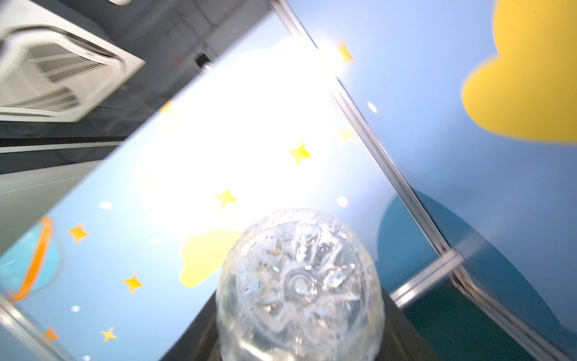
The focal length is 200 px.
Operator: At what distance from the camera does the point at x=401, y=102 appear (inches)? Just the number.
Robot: 15.0
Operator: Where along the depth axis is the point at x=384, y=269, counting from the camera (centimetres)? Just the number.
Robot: 64.5
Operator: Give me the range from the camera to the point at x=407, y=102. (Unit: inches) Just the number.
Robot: 14.5
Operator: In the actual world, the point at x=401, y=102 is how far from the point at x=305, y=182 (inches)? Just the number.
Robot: 12.3
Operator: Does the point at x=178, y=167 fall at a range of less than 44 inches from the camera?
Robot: yes
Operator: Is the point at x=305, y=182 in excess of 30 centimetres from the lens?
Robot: yes
